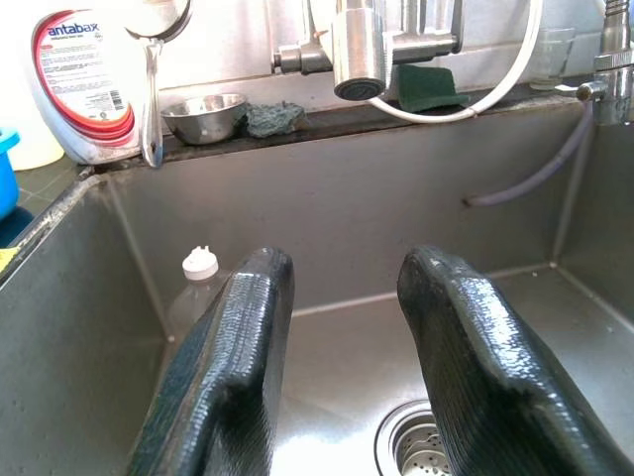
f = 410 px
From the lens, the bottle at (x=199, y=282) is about 13.3 inches away.
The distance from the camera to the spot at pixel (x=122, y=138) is 14.4 inches.
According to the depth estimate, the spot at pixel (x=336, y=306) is 20.0 inches from the camera.
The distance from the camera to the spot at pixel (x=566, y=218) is 19.3 inches.
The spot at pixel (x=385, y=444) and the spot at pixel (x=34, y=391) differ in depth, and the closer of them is the spot at pixel (x=34, y=391).
